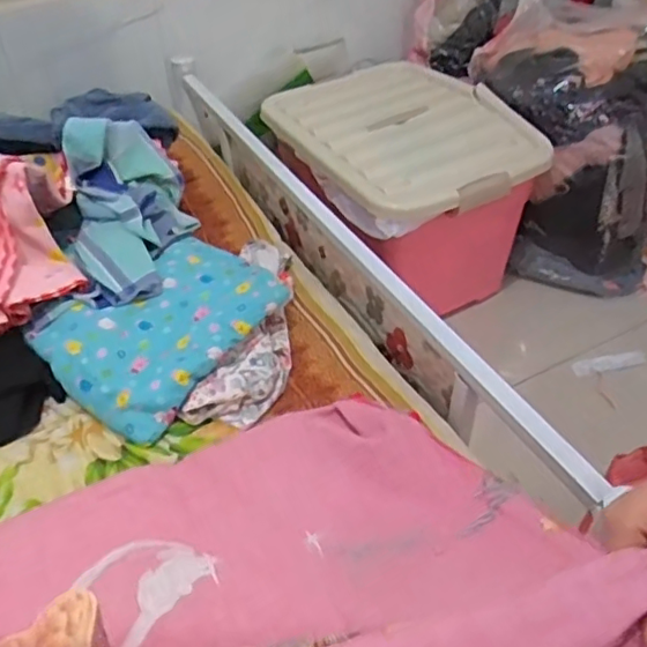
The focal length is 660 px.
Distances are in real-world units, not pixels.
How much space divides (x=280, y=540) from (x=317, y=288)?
0.442m

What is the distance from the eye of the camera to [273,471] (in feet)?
2.220

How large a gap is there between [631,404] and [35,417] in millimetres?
1157

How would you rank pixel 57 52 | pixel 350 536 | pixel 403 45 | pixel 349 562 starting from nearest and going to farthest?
pixel 349 562, pixel 350 536, pixel 57 52, pixel 403 45

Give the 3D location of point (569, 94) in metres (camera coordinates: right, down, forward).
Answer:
(0.522, -0.487, 1.395)

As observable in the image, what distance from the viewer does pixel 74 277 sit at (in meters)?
0.856

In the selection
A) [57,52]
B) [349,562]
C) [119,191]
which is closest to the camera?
[349,562]

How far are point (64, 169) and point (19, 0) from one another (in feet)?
1.901

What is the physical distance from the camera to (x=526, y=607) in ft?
0.971

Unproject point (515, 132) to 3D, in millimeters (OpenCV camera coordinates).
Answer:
(397, -395, 1354)

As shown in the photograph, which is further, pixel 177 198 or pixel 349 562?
pixel 177 198

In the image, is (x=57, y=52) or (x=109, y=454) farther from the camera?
(x=57, y=52)

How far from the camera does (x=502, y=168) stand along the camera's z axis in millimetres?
1318

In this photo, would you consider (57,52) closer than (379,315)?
No

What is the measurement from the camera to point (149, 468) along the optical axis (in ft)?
2.299

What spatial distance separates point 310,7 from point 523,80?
20.81 inches

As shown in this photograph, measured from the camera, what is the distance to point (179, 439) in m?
0.745

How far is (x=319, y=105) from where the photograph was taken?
1.496m

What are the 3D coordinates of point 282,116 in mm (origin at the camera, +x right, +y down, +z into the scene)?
(-92, -465, 1470)

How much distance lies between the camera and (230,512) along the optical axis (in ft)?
2.057

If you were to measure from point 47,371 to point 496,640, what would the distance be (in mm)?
656

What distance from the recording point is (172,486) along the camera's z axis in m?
0.664

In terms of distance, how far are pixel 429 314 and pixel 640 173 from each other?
1.000 m
